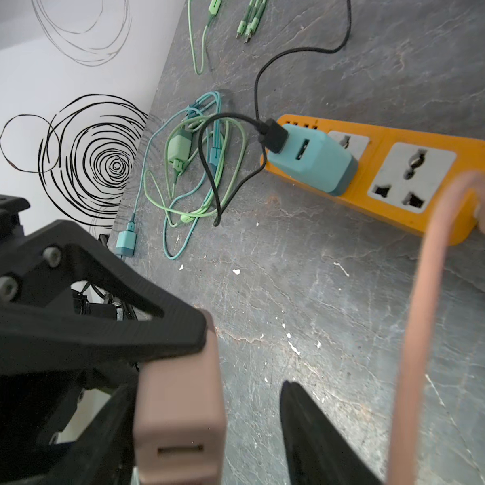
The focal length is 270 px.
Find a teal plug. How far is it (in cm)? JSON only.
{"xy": [311, 159], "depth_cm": 16.1}
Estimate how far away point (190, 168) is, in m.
0.43
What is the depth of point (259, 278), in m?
0.27
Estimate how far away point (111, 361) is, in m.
0.08
